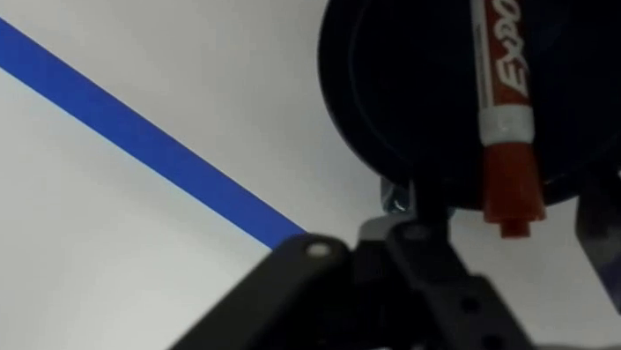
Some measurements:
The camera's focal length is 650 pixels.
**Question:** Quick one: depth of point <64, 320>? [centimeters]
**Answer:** 42.0 cm.

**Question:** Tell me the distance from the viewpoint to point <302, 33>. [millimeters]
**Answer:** Roughly 278 mm.

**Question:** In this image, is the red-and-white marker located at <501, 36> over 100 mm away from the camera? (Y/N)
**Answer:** Y

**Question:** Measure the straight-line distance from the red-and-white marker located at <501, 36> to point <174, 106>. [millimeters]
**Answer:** That's roughly 171 mm.

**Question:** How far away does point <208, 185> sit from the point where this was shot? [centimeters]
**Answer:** It's about 33.8 cm away.

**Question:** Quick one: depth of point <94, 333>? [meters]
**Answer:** I'd say 0.424 m.

